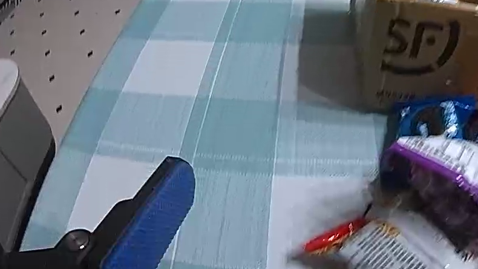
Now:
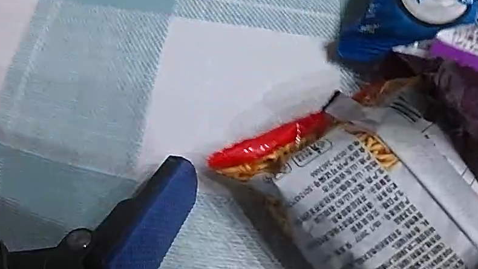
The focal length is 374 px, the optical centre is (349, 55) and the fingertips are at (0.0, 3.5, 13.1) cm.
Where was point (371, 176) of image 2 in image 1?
[387, 241]
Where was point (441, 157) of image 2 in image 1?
[423, 226]
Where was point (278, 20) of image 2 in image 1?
[340, 169]
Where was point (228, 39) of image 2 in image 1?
[310, 184]
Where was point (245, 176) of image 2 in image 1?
[324, 253]
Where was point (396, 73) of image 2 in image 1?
[403, 189]
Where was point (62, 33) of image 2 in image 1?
[200, 189]
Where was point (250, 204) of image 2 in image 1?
[330, 267]
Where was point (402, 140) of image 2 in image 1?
[401, 222]
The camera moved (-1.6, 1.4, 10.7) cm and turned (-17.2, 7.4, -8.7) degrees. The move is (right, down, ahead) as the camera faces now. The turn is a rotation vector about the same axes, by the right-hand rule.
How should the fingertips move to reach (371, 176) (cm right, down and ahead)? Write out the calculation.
Match in image 1: (387, 241)
Lens distortion: too large to triangulate
Depth ≈ 10.4 cm
Right of the camera = (x - centre x) * depth / focal length = (371 - 349) * 10.4 / 374 = 0.6 cm
Down from the camera = (y - centre y) * depth / focal length = (176 - 55) * 10.4 / 374 = 3.4 cm
From the fingertips = (right, down, depth) - fingertips = (0.6, 3.4, 10.4) - (0.0, 3.5, 13.1) = (0.6, -0.1, -2.7) cm
Would closing now pinch that exact spot? maybe
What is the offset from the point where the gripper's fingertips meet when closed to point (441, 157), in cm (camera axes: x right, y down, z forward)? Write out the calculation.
Match in image 1: (423, 226)
Lens distortion: too large to triangulate
Depth ≈ 11.1 cm
Right of the camera ≈ 2.9 cm
Down from the camera ≈ 3.2 cm
From the fingertips = (right, down, depth) - fingertips = (2.9, 3.2, 11.1) - (0.0, 3.5, 13.1) = (2.9, -0.3, -2.0) cm
Would closing now pinch that exact spot? maybe
